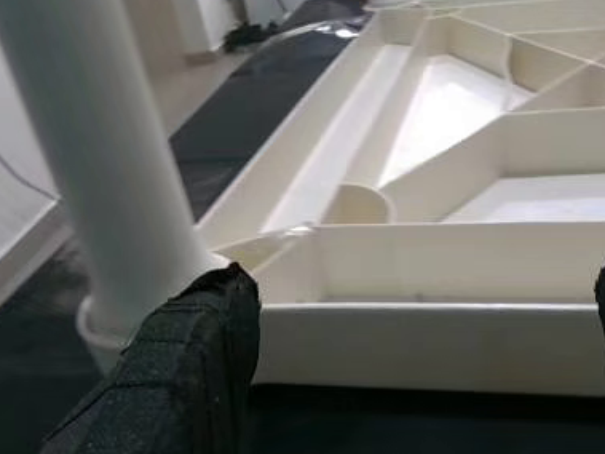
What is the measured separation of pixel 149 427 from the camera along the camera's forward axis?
6.6 cm

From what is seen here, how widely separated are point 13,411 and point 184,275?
3.39 inches

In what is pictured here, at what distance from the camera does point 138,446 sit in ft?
0.211

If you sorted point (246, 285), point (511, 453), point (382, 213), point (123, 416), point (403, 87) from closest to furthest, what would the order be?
point (123, 416) < point (246, 285) < point (511, 453) < point (382, 213) < point (403, 87)

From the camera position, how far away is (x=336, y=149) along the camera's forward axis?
0.376 m

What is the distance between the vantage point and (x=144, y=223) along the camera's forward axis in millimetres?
200

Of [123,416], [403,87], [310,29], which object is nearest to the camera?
[123,416]

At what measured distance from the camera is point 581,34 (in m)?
0.400

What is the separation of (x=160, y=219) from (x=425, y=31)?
35.8 centimetres

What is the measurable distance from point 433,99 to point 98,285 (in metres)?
0.284

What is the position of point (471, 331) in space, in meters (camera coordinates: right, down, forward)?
(0.047, 0.029, 0.177)

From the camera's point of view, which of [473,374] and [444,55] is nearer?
[473,374]

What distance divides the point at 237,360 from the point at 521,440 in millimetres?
114

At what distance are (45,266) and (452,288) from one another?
20.4 centimetres

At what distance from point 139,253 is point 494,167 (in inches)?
7.07

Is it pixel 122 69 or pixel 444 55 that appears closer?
pixel 122 69

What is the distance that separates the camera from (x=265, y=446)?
19.8 centimetres

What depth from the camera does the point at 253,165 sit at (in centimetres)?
29.8

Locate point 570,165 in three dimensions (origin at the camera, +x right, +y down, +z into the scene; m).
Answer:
(0.129, -0.030, 0.298)

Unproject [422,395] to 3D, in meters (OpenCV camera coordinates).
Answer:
(0.037, 0.052, 0.198)

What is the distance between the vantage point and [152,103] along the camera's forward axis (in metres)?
0.197

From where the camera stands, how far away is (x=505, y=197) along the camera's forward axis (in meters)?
0.295

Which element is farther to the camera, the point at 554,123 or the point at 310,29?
the point at 310,29
